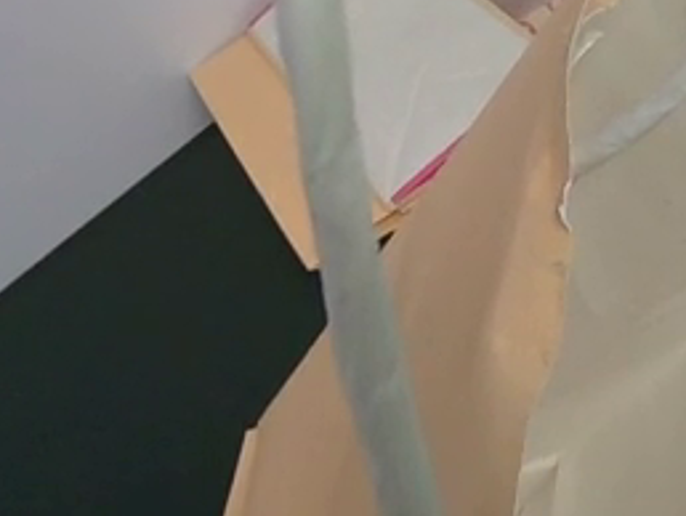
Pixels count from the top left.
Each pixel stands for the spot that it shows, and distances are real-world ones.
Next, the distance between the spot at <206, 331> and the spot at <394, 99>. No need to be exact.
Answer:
0.15 m
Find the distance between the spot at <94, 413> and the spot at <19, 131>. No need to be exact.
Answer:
0.18 m
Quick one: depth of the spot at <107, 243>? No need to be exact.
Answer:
0.63 m
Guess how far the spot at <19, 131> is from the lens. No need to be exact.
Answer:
0.62 m
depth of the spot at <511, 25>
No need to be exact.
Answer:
0.52 m
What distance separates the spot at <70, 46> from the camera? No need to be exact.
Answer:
0.60 m
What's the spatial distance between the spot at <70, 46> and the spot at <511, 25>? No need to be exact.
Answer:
0.25 m
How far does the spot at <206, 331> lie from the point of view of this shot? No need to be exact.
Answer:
0.54 m
